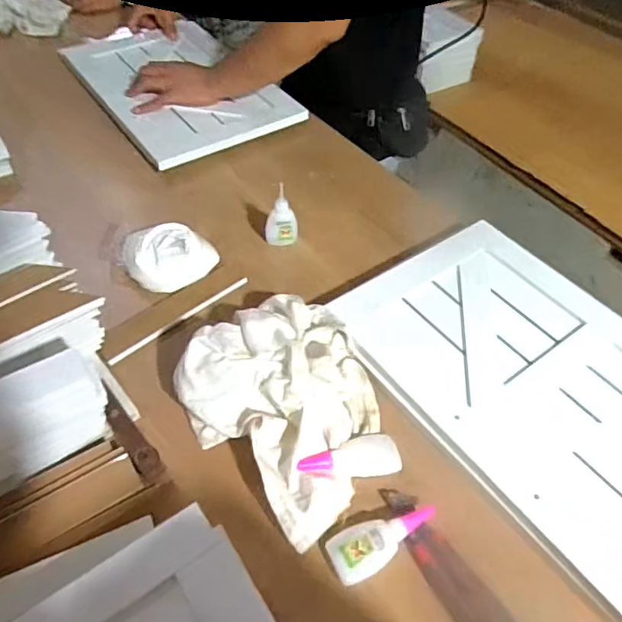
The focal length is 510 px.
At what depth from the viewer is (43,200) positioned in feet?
2.235

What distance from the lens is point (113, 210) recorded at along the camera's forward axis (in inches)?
27.70

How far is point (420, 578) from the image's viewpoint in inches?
17.13

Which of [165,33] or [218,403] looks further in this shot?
[165,33]

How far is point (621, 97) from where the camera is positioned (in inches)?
86.36

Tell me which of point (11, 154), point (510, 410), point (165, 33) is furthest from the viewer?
point (165, 33)

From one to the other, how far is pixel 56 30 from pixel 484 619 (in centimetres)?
120.9

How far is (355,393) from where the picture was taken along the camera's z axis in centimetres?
54.0

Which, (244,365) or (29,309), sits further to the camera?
(29,309)

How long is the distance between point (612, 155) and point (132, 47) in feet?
6.936

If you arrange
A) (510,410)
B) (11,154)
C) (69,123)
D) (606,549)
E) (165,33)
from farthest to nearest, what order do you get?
(165,33)
(69,123)
(11,154)
(510,410)
(606,549)

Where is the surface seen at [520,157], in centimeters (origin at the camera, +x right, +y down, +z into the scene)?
(100.2, -73.6, 246.1)

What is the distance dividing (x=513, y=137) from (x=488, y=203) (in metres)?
0.875

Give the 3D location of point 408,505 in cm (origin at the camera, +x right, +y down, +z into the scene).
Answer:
(8.9, 17.9, 47.1)

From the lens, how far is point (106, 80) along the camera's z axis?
2.914ft

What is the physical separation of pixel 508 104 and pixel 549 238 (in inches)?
40.77

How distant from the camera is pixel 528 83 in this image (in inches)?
92.73

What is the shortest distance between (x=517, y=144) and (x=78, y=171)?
2.258 m

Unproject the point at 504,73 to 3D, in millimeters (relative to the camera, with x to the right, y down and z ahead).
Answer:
(908, -1111, 2404)

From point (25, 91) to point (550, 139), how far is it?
225.0 cm

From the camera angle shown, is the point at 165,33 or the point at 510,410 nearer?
the point at 510,410

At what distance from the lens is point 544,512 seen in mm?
447

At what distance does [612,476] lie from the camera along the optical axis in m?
0.473
